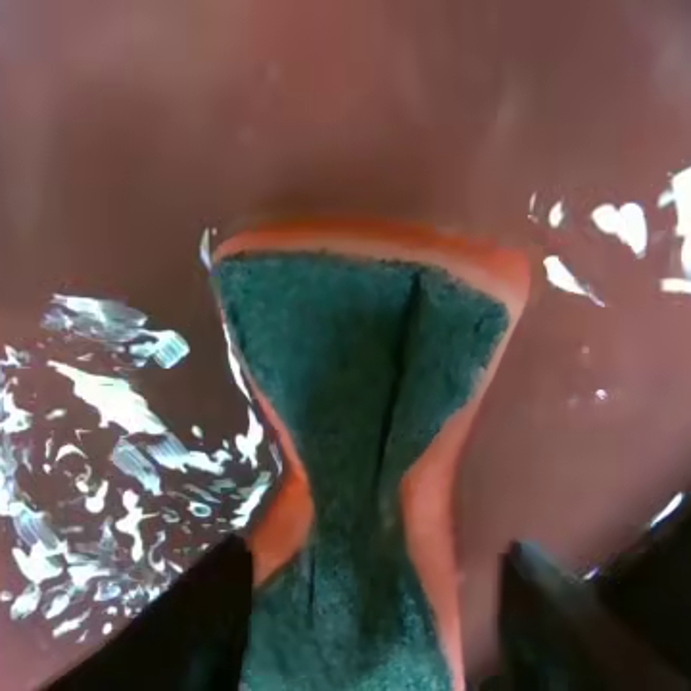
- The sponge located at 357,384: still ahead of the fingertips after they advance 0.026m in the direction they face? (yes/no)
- no
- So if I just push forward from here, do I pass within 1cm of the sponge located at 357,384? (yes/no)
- no
